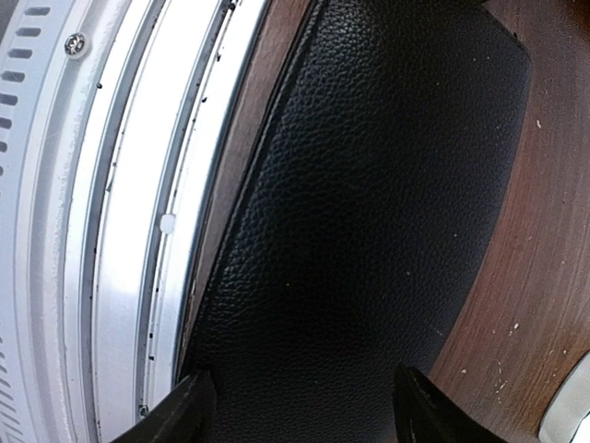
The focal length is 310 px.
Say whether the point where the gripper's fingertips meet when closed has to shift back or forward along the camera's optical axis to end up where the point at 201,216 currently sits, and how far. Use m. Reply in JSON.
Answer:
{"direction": "forward", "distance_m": 0.026}

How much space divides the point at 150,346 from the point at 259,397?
2.36 inches

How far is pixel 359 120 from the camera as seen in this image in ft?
0.28

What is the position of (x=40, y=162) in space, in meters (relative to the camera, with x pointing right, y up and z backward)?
(-0.112, 0.024, -0.101)

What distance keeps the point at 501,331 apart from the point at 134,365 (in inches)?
7.93

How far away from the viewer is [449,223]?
101mm

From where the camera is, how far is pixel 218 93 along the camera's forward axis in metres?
0.11

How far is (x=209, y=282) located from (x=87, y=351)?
93 millimetres

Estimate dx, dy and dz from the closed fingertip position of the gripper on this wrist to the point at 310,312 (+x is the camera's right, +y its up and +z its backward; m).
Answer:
(0.002, 0.026, -0.002)

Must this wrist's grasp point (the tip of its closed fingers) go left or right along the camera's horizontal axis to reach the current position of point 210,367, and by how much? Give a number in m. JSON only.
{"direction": "left", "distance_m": 0.030}

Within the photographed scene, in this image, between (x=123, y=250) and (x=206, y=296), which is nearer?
(x=206, y=296)

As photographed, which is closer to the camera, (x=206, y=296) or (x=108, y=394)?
(x=206, y=296)

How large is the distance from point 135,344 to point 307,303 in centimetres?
8.8

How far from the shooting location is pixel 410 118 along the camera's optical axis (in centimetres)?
9.1

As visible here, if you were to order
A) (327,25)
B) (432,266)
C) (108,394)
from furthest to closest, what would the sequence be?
(108,394) > (432,266) > (327,25)

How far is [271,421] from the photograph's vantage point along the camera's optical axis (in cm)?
9.9

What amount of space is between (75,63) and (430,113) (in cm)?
14.2

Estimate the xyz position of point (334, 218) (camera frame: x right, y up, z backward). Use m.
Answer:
(0.010, 0.000, -0.090)

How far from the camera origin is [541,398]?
0.584 feet

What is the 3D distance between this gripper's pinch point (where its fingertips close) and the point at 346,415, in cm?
3.1

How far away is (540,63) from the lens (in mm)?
133

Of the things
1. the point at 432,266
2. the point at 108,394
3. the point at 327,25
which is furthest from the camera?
the point at 108,394

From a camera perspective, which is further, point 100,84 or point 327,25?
point 100,84

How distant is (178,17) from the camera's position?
10.4 centimetres

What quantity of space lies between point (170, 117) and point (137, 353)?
4.13 inches

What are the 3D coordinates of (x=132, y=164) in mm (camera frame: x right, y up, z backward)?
(-66, 22, -111)

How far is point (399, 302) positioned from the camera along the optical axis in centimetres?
10.1
